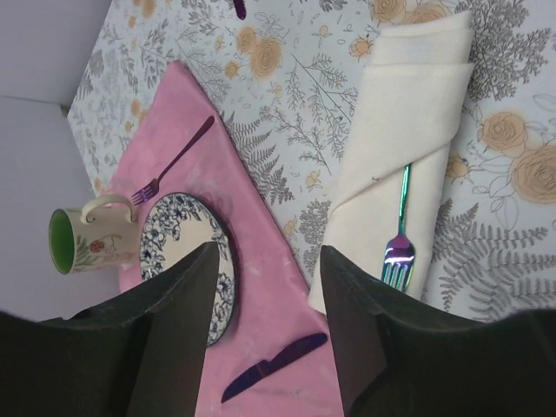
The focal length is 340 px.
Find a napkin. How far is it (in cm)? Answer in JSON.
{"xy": [415, 78], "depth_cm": 24.9}
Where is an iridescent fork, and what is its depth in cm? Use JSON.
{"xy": [396, 268], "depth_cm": 27.9}
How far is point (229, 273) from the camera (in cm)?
42.6
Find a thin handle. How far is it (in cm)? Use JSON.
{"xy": [209, 121], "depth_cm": 44.6}
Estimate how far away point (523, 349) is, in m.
0.034
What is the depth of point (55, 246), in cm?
54.8
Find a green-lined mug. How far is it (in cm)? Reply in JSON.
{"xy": [95, 236], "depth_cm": 51.4}
